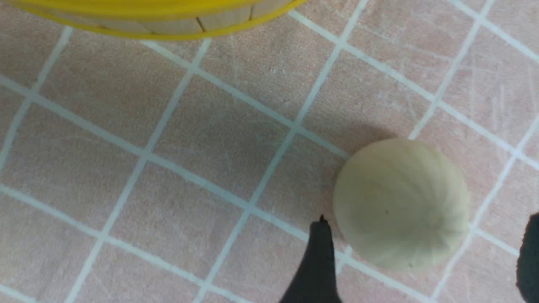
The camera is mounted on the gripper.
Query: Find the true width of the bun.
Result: About 53 mm.
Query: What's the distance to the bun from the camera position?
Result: About 140 mm.
